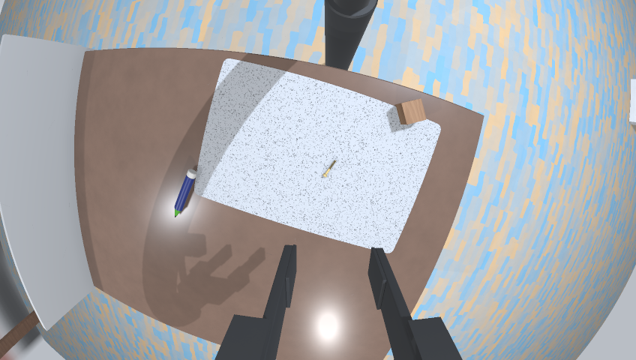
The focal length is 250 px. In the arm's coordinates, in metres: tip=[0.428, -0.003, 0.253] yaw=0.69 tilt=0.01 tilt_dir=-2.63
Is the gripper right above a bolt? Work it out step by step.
Bolt: pixel (328, 169)
Going straight down, the gripper lands at: (328, 176)
Error right in the image ≈ 0.000 m
Error up in the image ≈ 0.012 m
Image right, in the arm's axes = (cos(yaw), sin(yaw)) = (cos(0.69), sin(0.69)) = (0.771, 0.637)
Image up, in the arm's axes = (-sin(yaw), cos(yaw)) = (-0.637, 0.771)
Move = error right · image right + error up · image up = 0.000 · (0.771, 0.637) + 0.012 · (-0.637, 0.771) = (-0.008, 0.009) m
Goal = tip + move = (0.428, -0.003) + (-0.008, 0.009) = (0.420, 0.006) m
Distance to move = √((-0.008)² + 0.009²) = 0.012 m
Lined up (within 0.02 m)? 0.012 < 0.02, so yes
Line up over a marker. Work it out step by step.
Marker: pixel (184, 191)
Going straight down, the gripper lands at: (328, 176)
Error right in the image ≈ -0.265 m
Error up in the image ≈ -0.034 m
Image right, in the arm's axes = (cos(yaw), sin(yaw)) = (cos(0.69), sin(0.69)) = (0.771, 0.637)
Image up, in the arm's axes = (-sin(yaw), cos(yaw)) = (-0.637, 0.771)
Move = error right · image right + error up · image up = -0.265 · (0.771, 0.637) + (-0.034) · (-0.637, 0.771) = (-0.183, -0.195) m
Goal = tip + move = (0.428, -0.003) + (-0.183, -0.195) = (0.245, -0.198) m
Distance to move = √((-0.183)² + (-0.195)²) = 0.267 m
Already lined up (within 0.02 m)? 0.267 ≥ 0.02, so no
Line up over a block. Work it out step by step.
Block: pixel (411, 112)
Going straight down, the gripper lands at: (328, 176)
Error right in the image ≈ 0.125 m
Error up in the image ≈ 0.115 m
Image right, in the arm's axes = (cos(yaw), sin(yaw)) = (cos(0.69), sin(0.69)) = (0.771, 0.637)
Image up, in the arm's axes = (-sin(yaw), cos(yaw)) = (-0.637, 0.771)
Move = error right · image right + error up · image up = 0.125 · (0.771, 0.637) + 0.115 · (-0.637, 0.771) = (0.023, 0.168) m
Goal = tip + move = (0.428, -0.003) + (0.023, 0.168) = (0.451, 0.165) m
Distance to move = √(0.023² + 0.168²) = 0.170 m
Already lined up (within 0.02 m)? 0.170 ≥ 0.02, so no
